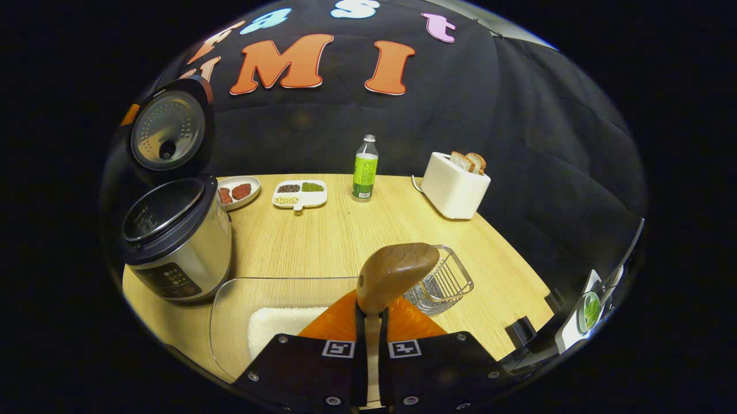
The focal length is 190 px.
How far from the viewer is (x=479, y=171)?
45.0 cm

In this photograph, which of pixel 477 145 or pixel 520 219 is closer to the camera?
pixel 520 219

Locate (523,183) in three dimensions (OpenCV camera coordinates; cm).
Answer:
(70.9, -14.6, 62.0)

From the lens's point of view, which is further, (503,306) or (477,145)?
(477,145)

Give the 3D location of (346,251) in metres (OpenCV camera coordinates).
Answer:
(-0.045, 0.090, 0.353)

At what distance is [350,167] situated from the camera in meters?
0.725

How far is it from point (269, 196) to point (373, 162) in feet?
1.084

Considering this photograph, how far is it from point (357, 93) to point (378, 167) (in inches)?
14.05

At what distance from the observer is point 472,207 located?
47.9 cm

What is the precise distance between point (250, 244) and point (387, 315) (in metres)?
0.347

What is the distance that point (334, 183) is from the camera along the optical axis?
0.630 meters

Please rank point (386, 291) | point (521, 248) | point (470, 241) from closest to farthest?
point (386, 291) → point (470, 241) → point (521, 248)

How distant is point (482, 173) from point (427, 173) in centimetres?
20.5

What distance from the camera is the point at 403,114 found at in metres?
0.623

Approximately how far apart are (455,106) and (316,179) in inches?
27.24

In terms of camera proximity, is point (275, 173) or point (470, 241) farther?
point (275, 173)

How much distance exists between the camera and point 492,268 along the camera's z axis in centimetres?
33.6

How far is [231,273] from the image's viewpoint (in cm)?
25.1

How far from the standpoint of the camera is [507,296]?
26.4cm

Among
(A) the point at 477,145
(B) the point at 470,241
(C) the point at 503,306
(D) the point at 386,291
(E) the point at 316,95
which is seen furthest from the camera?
(A) the point at 477,145

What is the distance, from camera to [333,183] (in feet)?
2.049

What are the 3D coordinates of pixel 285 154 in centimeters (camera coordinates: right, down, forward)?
(-32.8, -25.0, 63.3)

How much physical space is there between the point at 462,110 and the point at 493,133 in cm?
23.4
